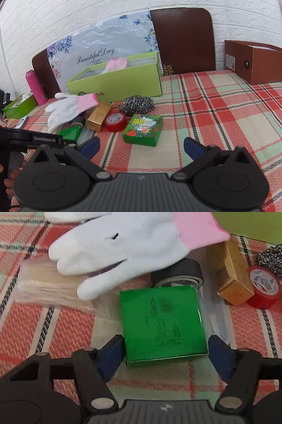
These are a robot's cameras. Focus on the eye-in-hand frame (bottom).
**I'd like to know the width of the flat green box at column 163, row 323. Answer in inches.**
2.4 inches

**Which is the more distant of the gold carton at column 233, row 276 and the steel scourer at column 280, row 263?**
the steel scourer

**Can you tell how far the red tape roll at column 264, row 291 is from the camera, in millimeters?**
205 millimeters

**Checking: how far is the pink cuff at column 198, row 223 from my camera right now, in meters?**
0.204 meters

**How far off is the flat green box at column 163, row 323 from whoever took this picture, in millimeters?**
161 millimeters

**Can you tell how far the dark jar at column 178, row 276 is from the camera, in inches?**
7.1 inches

